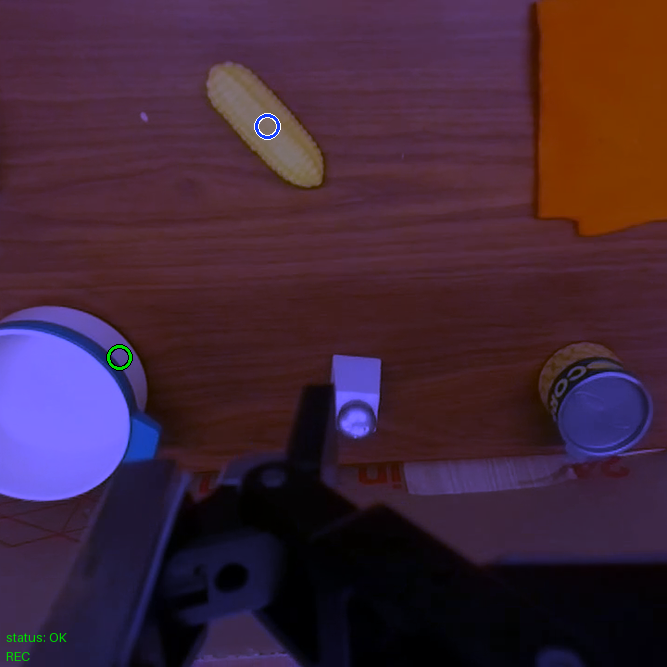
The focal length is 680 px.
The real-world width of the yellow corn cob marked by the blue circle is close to 1.3 inches.
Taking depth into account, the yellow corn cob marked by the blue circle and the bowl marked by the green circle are 7.1 inches apart.
